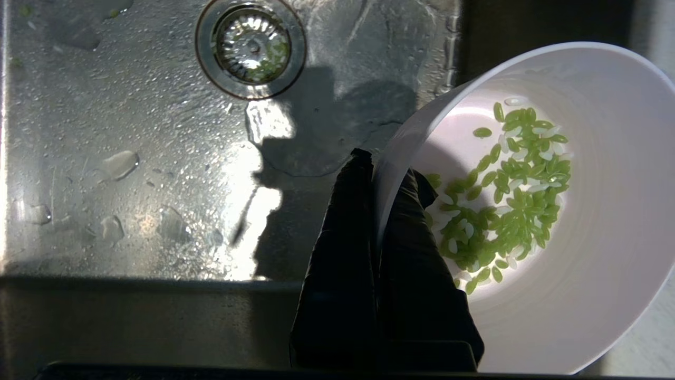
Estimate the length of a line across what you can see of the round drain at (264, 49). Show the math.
Actual size ≈ 11.7 cm
Opposite edges: (196, 49), (305, 49)
Size in pixels = 305 − 196 = 109 px
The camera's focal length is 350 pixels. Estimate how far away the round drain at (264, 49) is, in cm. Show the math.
Depth = focal length × actual size / size in pixels = 350 × 11.7 / 109 = 37.6 cm
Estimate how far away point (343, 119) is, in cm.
39.8
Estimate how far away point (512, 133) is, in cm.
15.5
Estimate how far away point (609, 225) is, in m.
0.148
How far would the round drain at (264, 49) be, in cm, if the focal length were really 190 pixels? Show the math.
Depth = focal length × actual size / size in pixels = 190 × 11.7 / 109 = 20.4 cm
